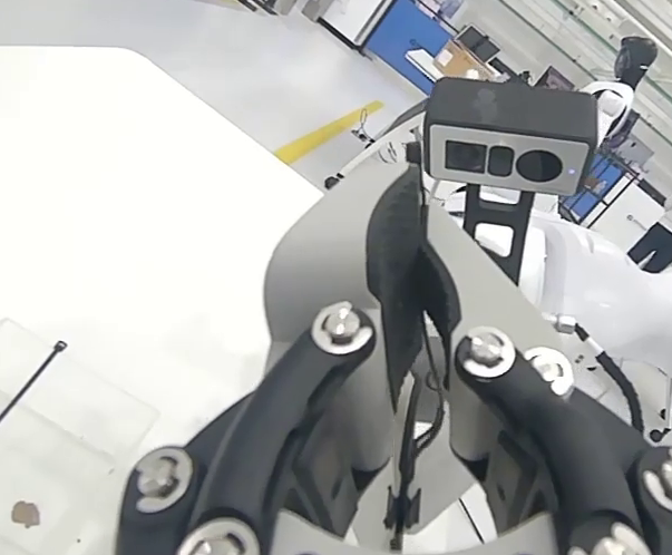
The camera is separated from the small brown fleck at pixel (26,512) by 27.8 cm.
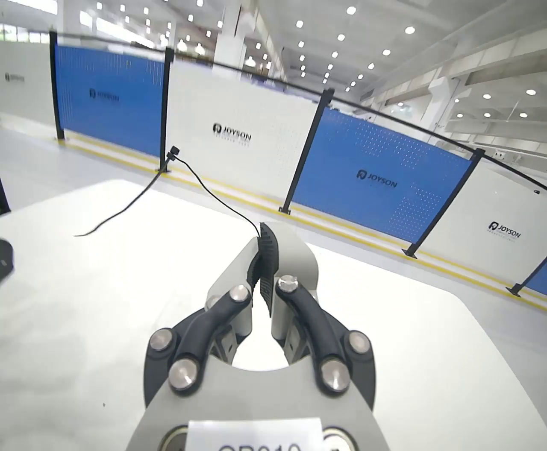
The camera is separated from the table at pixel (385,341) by 33.1 cm.
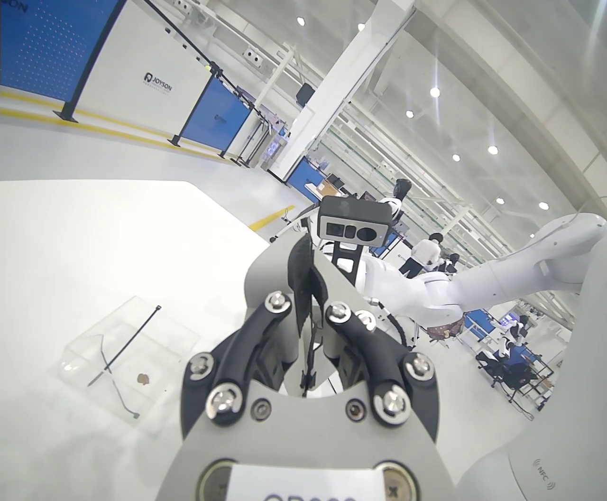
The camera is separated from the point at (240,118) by 393.7 cm.
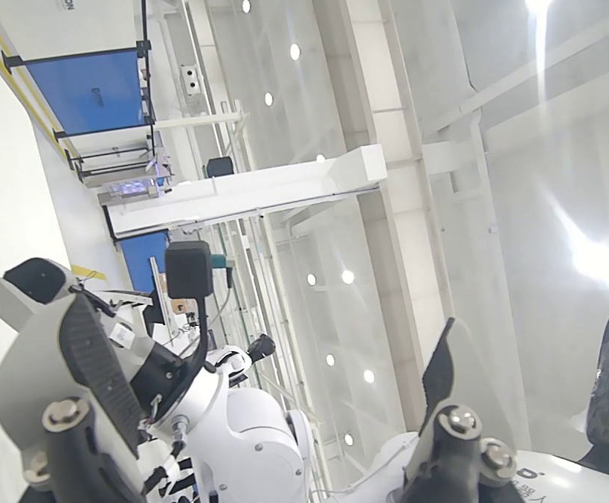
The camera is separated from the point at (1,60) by 259.6 cm.
